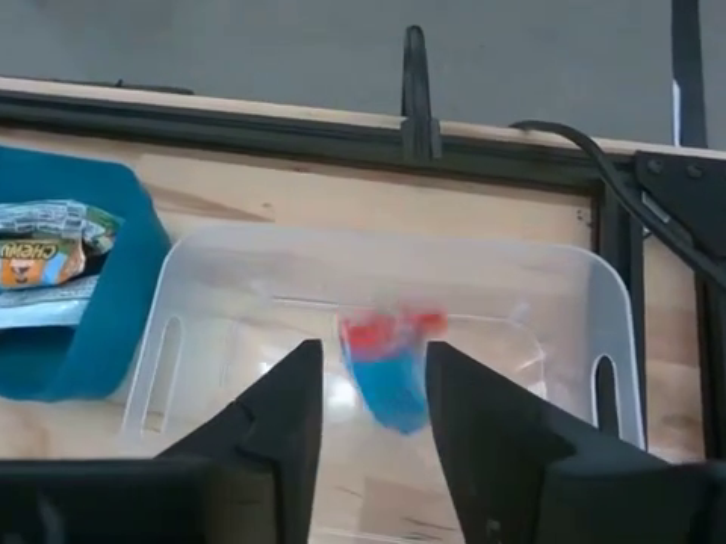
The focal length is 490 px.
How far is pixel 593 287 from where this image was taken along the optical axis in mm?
287

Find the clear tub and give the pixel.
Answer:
(601, 309)

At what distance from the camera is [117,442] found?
26.6 centimetres

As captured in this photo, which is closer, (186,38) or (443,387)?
(443,387)

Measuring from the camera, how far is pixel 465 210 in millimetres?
310

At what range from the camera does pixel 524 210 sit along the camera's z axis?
308 millimetres

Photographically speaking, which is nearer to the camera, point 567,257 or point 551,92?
point 567,257

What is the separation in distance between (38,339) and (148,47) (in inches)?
54.93

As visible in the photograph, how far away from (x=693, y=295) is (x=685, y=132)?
3.783ft

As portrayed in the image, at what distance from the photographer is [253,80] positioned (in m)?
1.344

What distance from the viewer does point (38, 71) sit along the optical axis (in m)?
1.404

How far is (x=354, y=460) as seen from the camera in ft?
0.844

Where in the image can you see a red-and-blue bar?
[390,360]

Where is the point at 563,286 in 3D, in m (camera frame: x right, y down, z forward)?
(0.113, 0.008, 0.288)

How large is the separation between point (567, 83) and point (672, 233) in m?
1.168

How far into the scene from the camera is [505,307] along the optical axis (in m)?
0.285

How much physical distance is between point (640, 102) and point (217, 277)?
4.252 ft

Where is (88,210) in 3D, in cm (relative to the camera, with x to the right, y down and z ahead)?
(-17.1, -3.8, 29.4)

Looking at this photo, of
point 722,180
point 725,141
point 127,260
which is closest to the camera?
point 127,260
